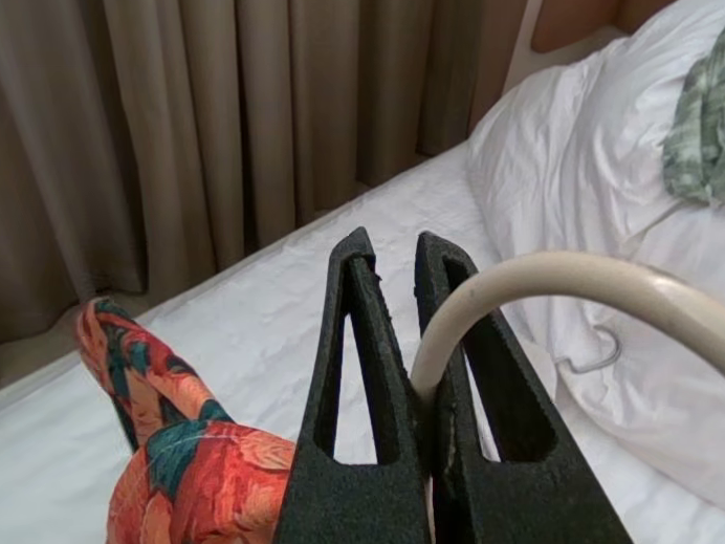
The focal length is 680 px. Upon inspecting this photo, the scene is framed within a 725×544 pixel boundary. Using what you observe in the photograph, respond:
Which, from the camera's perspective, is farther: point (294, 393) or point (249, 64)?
point (249, 64)

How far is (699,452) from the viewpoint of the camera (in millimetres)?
875

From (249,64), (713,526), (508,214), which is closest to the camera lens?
(713,526)

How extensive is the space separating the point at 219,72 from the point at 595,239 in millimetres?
1047

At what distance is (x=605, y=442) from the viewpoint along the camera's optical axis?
3.135 feet

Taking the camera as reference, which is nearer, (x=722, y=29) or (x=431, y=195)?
(x=722, y=29)

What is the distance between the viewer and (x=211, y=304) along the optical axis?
110.4 centimetres

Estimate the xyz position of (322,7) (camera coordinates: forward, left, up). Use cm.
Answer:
(179.4, 10.7, 70.2)

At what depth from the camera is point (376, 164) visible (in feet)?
7.157

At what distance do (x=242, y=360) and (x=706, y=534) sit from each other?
67.6cm

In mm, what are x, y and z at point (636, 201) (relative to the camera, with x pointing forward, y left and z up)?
(919, -371, 96)

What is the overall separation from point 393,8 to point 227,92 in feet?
1.813

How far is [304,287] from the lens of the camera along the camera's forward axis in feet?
3.766

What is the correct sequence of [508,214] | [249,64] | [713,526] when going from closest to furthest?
[713,526] < [508,214] < [249,64]

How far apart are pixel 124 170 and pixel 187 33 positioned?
16.60 inches

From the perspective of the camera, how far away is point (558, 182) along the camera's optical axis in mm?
1087

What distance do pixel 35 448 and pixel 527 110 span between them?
0.964 meters

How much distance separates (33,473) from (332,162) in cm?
139.2

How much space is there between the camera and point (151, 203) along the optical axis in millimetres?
1720

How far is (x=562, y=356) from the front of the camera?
3.274 ft

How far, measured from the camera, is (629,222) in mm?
929

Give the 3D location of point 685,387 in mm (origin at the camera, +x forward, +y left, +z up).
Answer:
(880, -421, -150)
